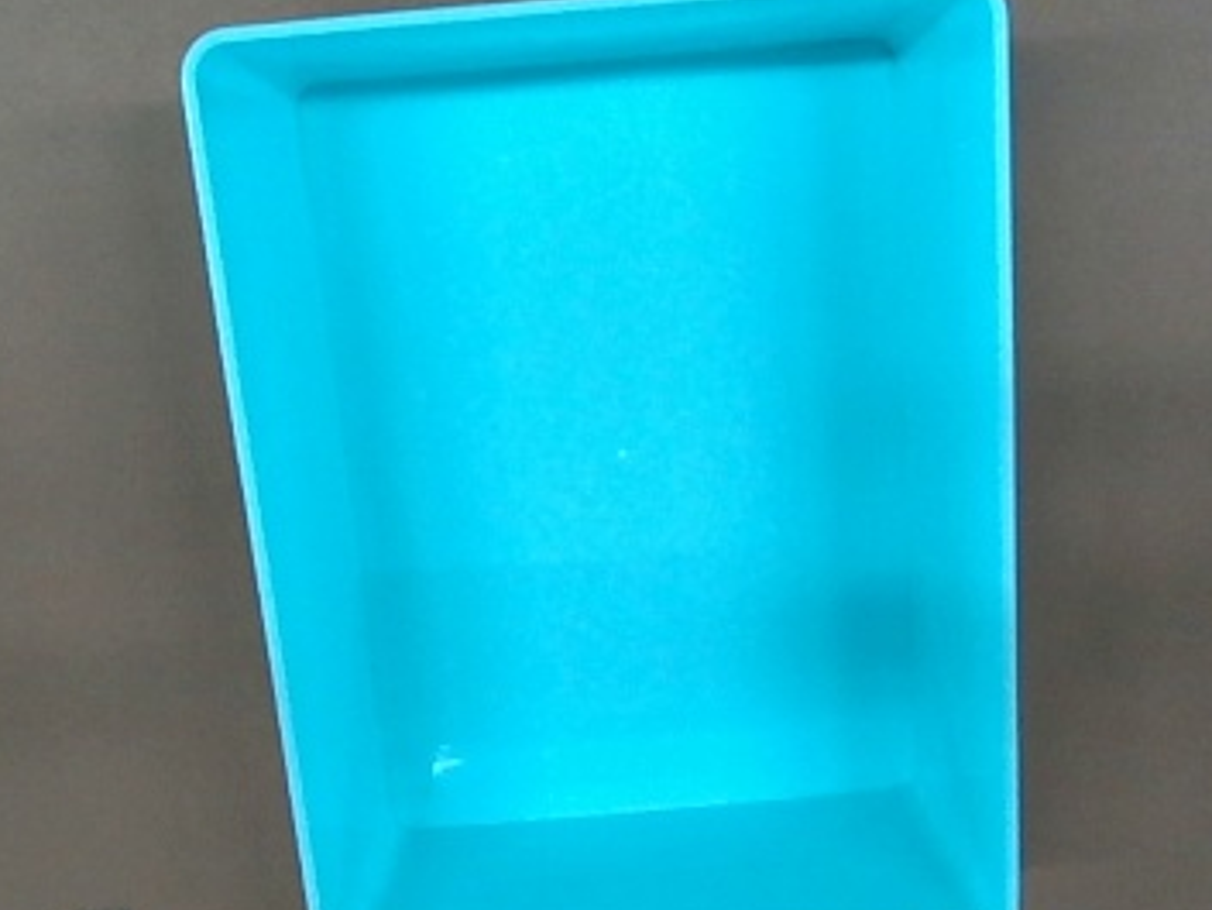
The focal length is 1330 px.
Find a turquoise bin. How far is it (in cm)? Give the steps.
Position in the image: (997, 396)
Endpoints: (250, 519), (1013, 453)
Apparent size = √((1013 - 250)² + (519 - 453)²) = 766 px
Physical size ≈ 21.4 cm
Depth = focal length · physical size / apparent size = 1330 · 21.4 / 766 = 37.2 cm
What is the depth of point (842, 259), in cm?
43.7
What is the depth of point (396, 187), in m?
0.428
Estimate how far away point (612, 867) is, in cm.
45.2
